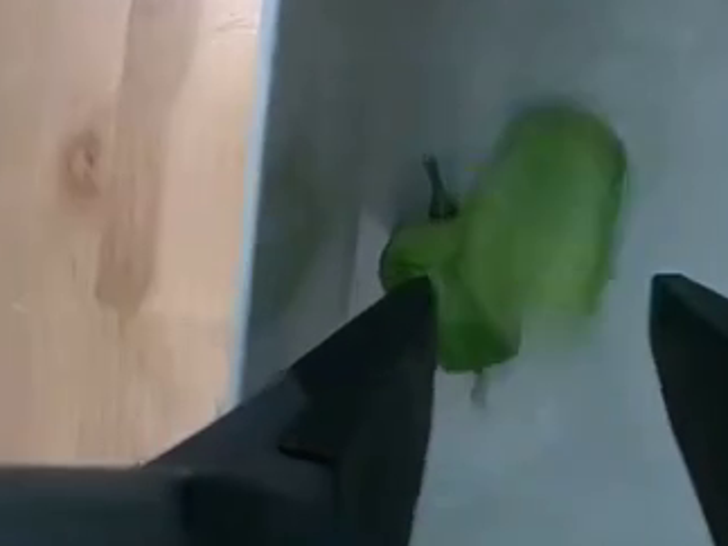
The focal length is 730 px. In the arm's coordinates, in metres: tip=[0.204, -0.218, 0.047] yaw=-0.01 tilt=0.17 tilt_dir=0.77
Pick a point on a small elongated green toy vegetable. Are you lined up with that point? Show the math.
Small elongated green toy vegetable: pixel (512, 258)
Going straight down, the gripper lands at: (498, 239)
Offset right in the image ~ 0.003 m
Offset up in the image ~ -0.004 m
Image right, in the arm's axes = (cos(yaw), sin(yaw)) = (cos(-0.01), sin(-0.01)) = (1.000, -0.010)
Image up, in the arm's axes = (-sin(yaw), cos(yaw)) = (0.010, 1.000)
Move = offset right * image right + offset up * image up = 0.003 * (1.000, -0.010) + (-0.004) * (0.010, 1.000) = (0.003, -0.004) m
Target = tip + move = (0.204, -0.218) + (0.003, -0.004) = (0.207, -0.222) m
Distance to move = sqrt(0.003**2 + (-0.004)**2) = 0.005 m
Lined up (within 0.02 m)? 0.005 < 0.02, so yes
